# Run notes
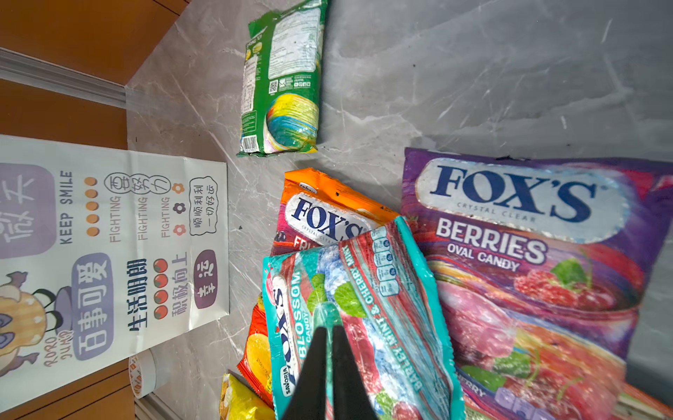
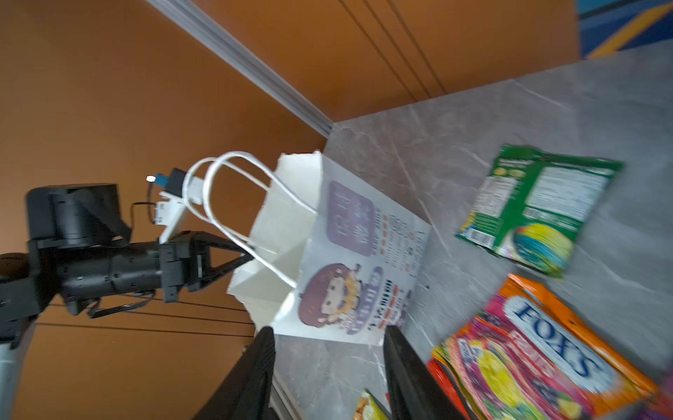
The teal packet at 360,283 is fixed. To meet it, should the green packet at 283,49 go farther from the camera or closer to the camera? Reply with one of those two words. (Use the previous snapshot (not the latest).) Closer.
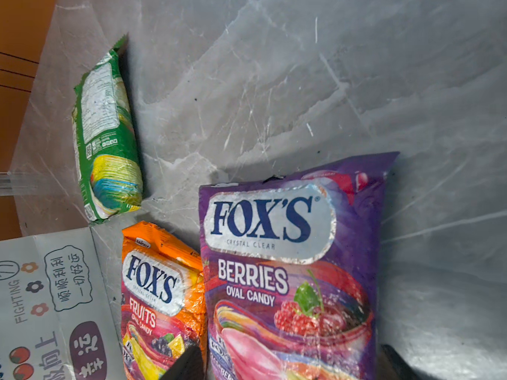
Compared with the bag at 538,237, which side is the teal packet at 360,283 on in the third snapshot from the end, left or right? Left.
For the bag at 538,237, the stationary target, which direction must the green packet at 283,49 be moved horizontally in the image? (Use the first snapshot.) Right.
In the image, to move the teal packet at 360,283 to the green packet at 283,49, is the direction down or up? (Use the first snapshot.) Up.
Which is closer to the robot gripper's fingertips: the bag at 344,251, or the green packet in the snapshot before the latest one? The bag.
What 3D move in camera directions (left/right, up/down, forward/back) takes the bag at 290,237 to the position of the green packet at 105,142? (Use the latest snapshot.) Left by 16.9 cm / up by 7.2 cm / forward by 11.5 cm.
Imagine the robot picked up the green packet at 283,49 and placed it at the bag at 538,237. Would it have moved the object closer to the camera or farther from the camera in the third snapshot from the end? Closer.
